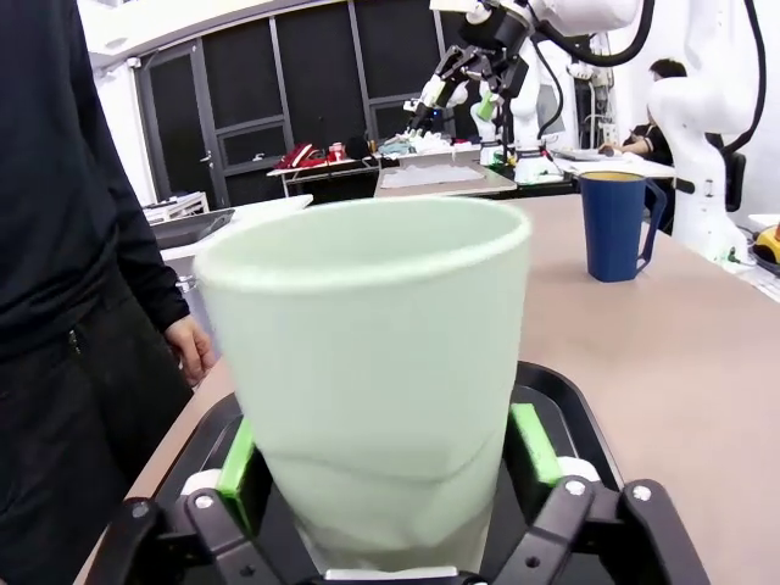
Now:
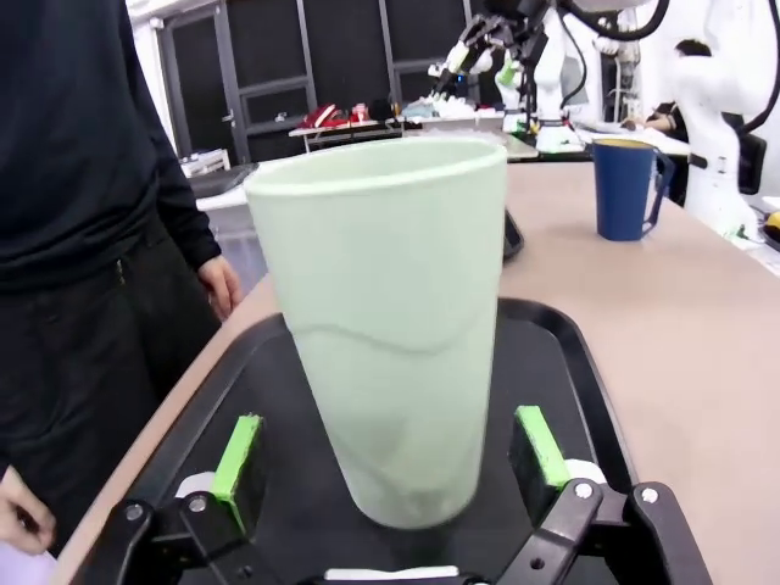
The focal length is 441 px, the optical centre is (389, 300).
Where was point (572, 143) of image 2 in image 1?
[551, 173]
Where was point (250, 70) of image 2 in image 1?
[227, 109]
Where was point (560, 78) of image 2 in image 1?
[536, 107]
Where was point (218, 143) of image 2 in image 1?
[197, 184]
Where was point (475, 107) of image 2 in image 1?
[451, 142]
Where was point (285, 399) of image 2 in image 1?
hidden
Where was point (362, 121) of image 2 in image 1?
[339, 159]
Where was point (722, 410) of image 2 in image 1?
[738, 471]
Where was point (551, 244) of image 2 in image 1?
[540, 289]
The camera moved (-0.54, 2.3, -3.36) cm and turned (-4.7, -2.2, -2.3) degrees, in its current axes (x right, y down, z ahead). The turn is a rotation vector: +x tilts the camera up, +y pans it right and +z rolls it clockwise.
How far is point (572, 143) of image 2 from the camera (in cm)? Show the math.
Match in image 1: (551, 173)
Lens distortion: too large to triangulate
Estimated depth ≈ 174.5 cm
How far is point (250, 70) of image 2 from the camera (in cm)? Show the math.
Match in image 1: (227, 109)
Lens distortion: too large to triangulate
Estimated depth ≈ 428.6 cm
